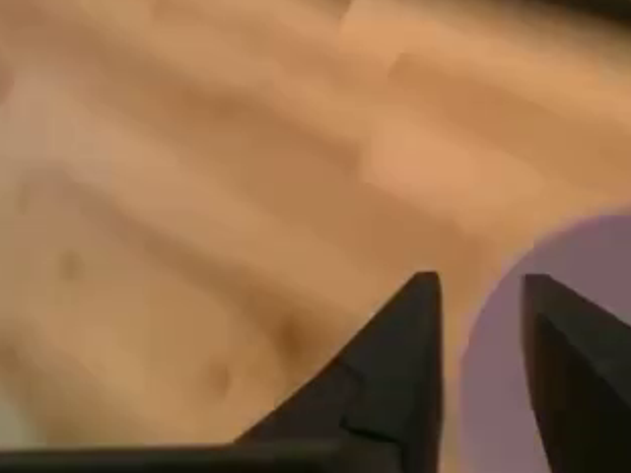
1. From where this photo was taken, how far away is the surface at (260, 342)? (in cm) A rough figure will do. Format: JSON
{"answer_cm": 39}
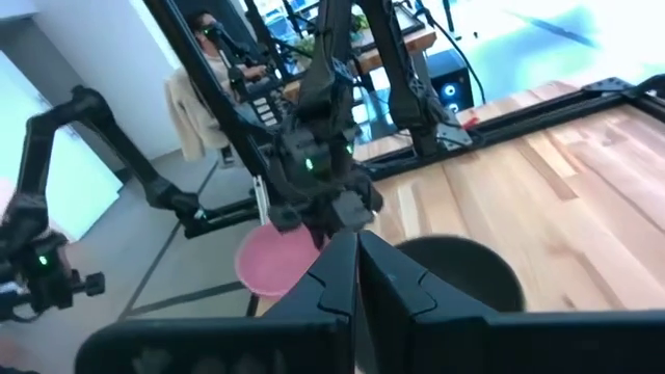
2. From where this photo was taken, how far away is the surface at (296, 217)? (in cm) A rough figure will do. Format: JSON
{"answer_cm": 48}
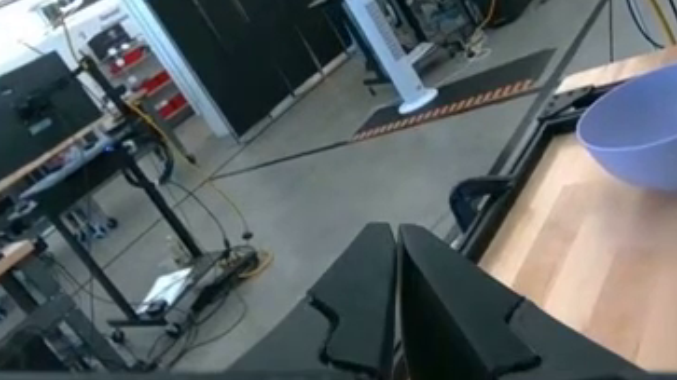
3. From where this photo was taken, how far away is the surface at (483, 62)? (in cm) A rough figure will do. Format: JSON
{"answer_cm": 384}
